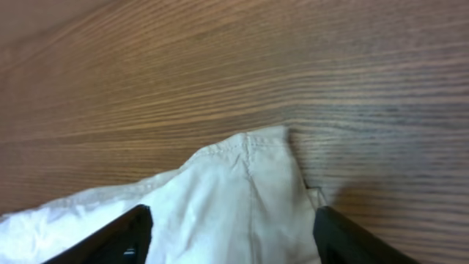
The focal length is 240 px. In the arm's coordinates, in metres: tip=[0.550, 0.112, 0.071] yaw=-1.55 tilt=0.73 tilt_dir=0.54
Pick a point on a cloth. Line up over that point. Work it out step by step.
Cloth: at (230, 204)
Going straight down, the gripper lands at: (275, 201)
Gap right in the picture ~ -0.033 m
Gap up in the picture ~ -0.003 m
Picture right, in the arm's axes = (cos(yaw), sin(yaw)) = (cos(-1.55), sin(-1.55)) = (0.021, -1.000)
Picture up, in the arm's axes = (-sin(yaw), cos(yaw)) = (1.000, 0.021)
Move = gap right * picture right + gap up * picture up = -0.033 * (0.021, -1.000) + (-0.003) * (1.000, 0.021) = (-0.004, 0.033) m
Goal = tip + move = (0.550, 0.112) + (-0.004, 0.033) = (0.546, 0.145) m
Length of the move = sqrt((-0.004)**2 + 0.033**2) = 0.033 m
Lined up already (within 0.02 m)? 0.033 >= 0.02, so no
